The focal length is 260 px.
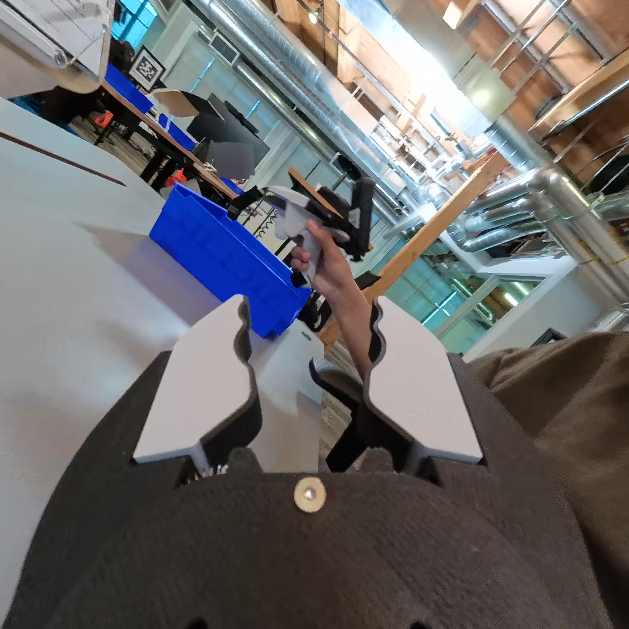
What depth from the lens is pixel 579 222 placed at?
2124 mm

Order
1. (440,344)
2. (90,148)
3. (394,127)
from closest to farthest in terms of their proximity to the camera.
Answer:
(440,344), (90,148), (394,127)

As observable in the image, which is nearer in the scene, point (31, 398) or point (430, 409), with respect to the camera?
point (430, 409)

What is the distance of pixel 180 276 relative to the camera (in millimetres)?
419

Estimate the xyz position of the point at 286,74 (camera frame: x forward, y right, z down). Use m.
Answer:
(4.743, -0.500, -4.294)

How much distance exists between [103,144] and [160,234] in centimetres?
467.1

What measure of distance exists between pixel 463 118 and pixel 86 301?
311.2 centimetres

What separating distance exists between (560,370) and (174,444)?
39.1 centimetres

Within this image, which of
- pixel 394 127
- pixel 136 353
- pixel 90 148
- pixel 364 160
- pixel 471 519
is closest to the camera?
pixel 471 519

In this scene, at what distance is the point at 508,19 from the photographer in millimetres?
2295

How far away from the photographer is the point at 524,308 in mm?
2805

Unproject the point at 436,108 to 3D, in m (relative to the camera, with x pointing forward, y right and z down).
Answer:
(2.591, 1.191, -2.015)

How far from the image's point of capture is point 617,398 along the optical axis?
0.248m

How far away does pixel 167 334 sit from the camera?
28.6 centimetres

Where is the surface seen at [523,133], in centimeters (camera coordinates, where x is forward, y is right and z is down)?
(223.7, 176.3, -152.8)

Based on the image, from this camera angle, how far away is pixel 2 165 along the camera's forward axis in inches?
12.11

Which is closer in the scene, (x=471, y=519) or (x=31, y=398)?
(x=471, y=519)

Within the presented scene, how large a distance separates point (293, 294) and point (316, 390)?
6.88 inches

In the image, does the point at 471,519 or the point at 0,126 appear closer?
the point at 471,519

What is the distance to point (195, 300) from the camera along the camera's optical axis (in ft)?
1.298

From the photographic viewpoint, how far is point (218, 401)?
7.2cm

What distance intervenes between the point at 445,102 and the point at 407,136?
207.8 centimetres

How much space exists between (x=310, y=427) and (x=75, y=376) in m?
0.256
